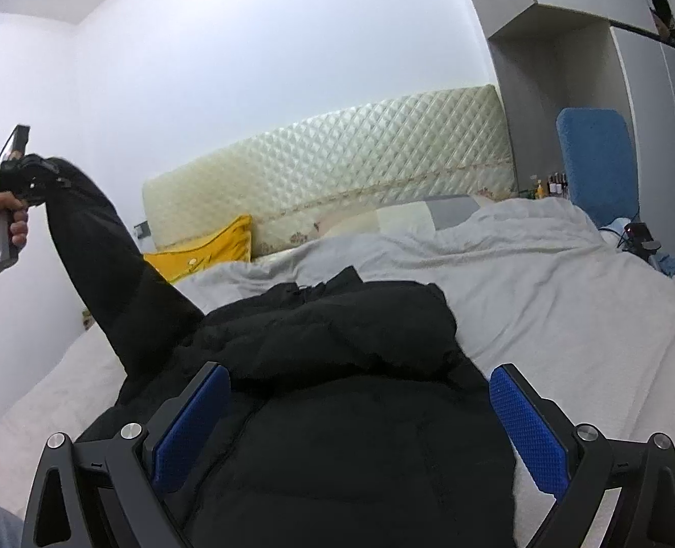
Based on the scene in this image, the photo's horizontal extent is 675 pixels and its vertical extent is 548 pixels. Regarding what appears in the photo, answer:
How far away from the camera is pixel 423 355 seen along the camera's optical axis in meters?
0.337

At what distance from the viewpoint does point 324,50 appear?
1.092m

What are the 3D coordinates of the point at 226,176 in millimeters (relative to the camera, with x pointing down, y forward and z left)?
(-419, 1251, 483)

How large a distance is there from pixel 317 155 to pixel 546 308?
1019 millimetres

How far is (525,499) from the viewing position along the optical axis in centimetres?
17.4

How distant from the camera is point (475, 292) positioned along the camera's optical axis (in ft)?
1.803

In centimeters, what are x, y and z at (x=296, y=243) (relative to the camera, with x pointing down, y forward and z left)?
(-12.9, 130.4, 17.4)

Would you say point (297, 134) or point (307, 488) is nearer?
point (307, 488)

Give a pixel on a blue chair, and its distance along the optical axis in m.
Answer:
(595,160), 0.689 m

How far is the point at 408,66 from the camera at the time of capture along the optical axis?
108.6 centimetres

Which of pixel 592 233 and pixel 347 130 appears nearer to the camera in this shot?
pixel 592 233

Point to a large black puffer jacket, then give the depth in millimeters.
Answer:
[349,393], 333 millimeters

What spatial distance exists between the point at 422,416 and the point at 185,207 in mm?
1371

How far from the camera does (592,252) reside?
1.701 ft

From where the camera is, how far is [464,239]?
2.352ft

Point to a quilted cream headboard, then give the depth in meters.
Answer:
(339, 155), 1.180 meters

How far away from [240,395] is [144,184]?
141.1 cm

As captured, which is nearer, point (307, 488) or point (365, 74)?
point (307, 488)

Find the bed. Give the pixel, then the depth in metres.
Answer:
(588, 302), 0.395 metres

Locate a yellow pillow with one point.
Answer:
[207,251]

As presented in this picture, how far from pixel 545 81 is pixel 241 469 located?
62.69 inches

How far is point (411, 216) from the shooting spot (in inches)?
37.00
